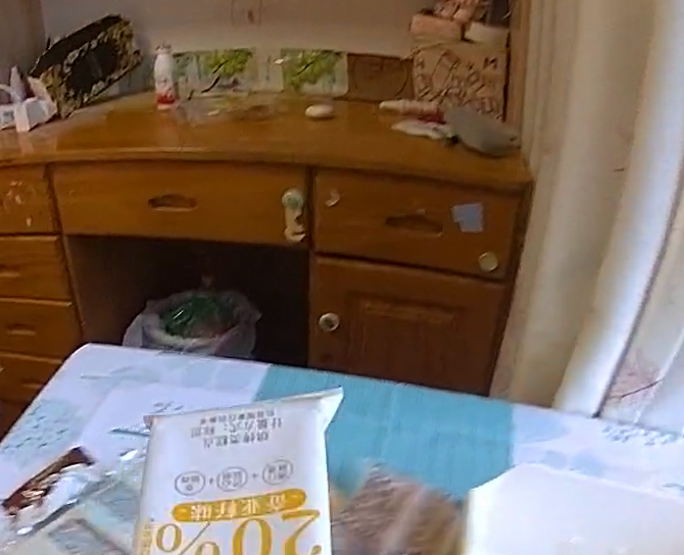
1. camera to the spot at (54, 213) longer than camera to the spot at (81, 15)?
Nope.
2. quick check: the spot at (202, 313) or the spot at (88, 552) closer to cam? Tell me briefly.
Pretty sure it's the spot at (88, 552).
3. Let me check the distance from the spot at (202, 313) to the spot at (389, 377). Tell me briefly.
Roughly 21.0 inches in a straight line.
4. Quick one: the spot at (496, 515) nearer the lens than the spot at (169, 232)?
Yep.
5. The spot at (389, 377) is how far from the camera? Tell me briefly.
The spot at (389, 377) sits about 45.4 inches away.
